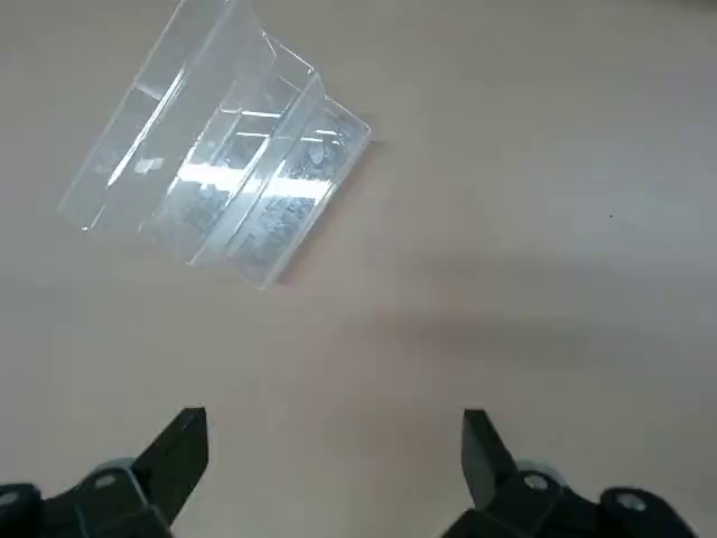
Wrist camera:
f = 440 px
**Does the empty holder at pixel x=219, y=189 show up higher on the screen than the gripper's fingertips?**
Yes.

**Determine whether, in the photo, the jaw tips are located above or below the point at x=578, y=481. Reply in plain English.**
The jaw tips appear above the point at x=578, y=481 in the photo.

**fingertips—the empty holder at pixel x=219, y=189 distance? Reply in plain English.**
Straight-line range from the fingertips to the empty holder at pixel x=219, y=189: 0.367 m.

